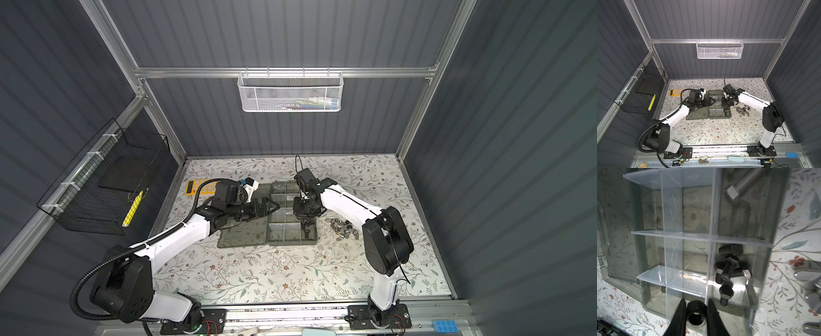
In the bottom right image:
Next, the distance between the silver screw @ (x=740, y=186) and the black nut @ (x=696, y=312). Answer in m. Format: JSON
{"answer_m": 0.143}
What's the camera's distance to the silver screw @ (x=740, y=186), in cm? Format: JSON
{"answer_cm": 12.5}
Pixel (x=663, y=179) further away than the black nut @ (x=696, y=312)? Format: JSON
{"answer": true}
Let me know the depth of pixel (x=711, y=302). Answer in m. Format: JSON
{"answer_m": 0.088}
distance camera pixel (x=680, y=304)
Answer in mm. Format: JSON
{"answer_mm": 80}
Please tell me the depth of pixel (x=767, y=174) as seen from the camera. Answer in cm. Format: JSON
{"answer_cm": 13.2}
